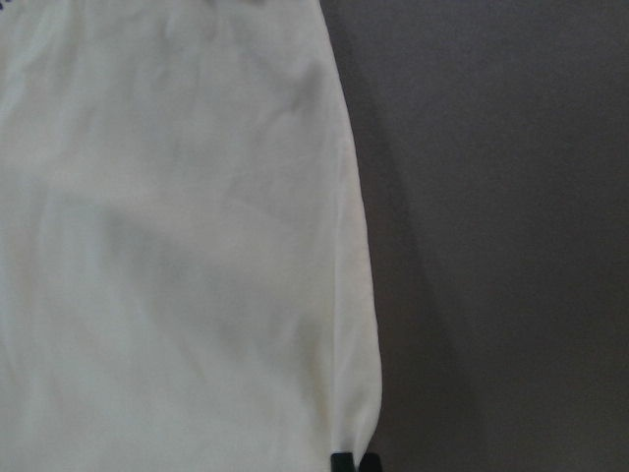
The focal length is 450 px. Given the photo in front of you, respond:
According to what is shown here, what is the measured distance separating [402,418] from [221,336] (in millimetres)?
76

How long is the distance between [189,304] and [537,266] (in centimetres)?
13.2

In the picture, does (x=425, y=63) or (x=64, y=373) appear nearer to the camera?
(x=425, y=63)

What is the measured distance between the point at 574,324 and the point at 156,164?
169mm

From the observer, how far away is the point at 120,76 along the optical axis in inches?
7.30

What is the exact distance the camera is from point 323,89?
168mm

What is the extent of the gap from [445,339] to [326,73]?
0.11 metres

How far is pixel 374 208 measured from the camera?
172mm

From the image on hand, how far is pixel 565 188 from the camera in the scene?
0.528 feet

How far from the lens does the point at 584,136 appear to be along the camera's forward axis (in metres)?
0.16

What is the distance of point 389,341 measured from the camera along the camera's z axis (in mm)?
172

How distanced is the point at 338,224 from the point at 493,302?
0.06m

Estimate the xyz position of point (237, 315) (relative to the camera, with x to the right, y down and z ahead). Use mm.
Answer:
(-31, 31, 178)

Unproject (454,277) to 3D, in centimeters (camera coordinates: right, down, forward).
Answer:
(5.1, 1.6, 16.8)

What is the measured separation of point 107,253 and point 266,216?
69 mm

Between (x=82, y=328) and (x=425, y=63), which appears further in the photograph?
(x=82, y=328)

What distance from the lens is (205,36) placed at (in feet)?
0.59

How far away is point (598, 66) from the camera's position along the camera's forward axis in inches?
6.23

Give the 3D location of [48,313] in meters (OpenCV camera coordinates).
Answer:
(-0.113, 0.033, 0.192)

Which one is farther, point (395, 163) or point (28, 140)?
point (28, 140)

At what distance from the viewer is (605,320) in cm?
16.0
